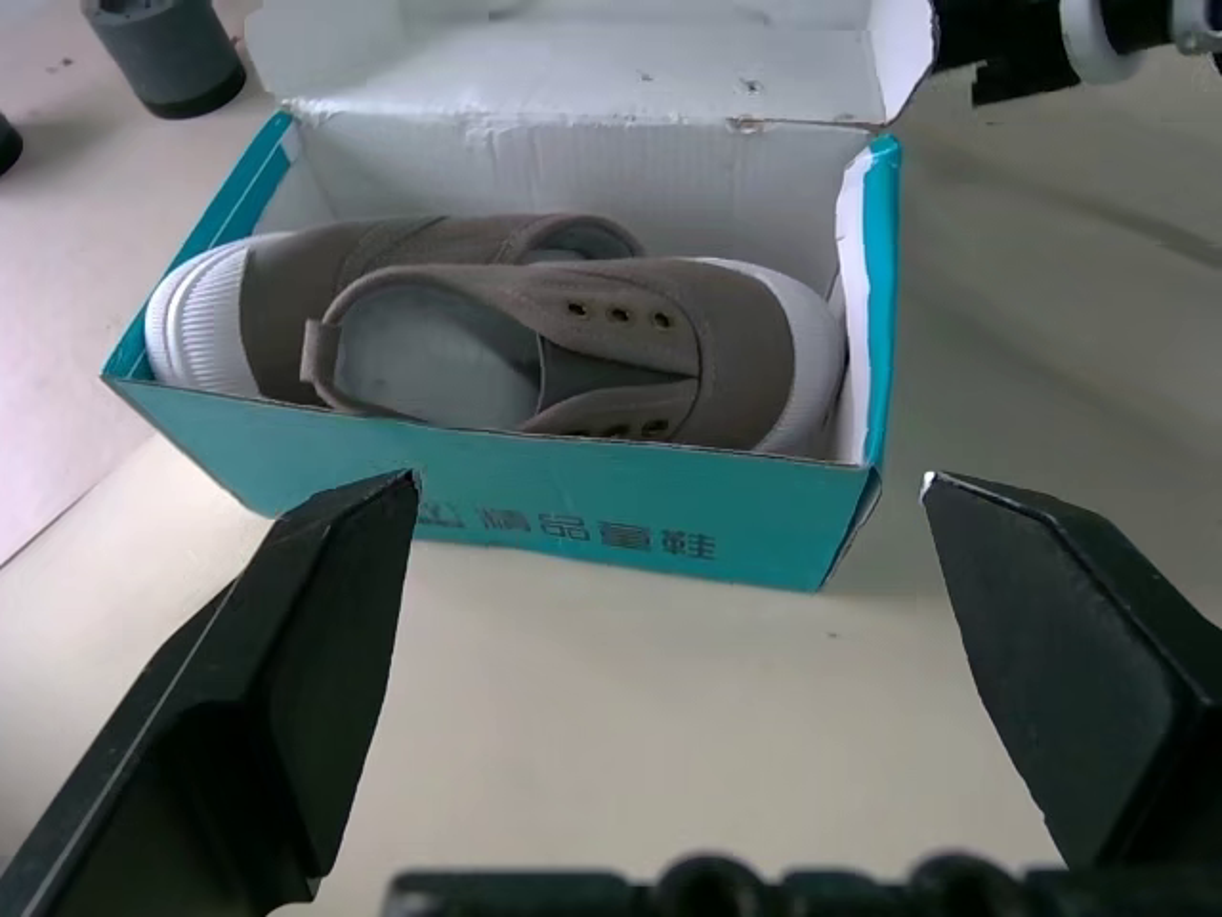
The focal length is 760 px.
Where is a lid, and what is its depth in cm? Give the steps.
Location: (808, 62)
Endpoints: (254, 63), (930, 63)
Size in pixels = 930 − 254 = 676 px
Physical size ≈ 21.1 cm
Depth = focal length × physical size ÷ size in pixels = 760 × 21.1 ÷ 676 = 23.7 cm
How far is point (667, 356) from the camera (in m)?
0.195
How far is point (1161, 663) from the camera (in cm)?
6.0
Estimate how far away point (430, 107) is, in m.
0.253
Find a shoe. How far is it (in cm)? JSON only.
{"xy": [226, 316], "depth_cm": 20.1}
